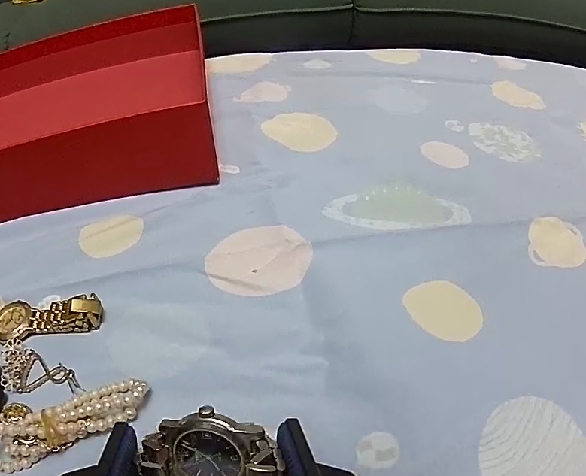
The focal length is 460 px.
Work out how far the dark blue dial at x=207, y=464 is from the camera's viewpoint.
Approximately 10.6 centimeters.
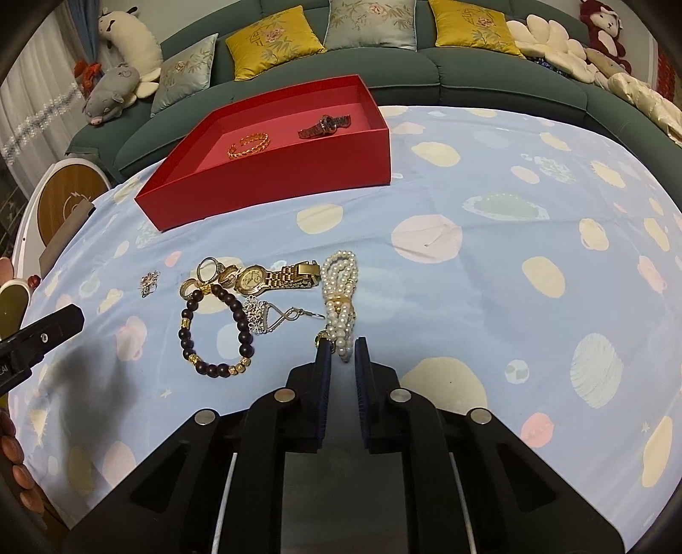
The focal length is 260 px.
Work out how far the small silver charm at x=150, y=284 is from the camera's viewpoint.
Approximately 18.5 centimeters.
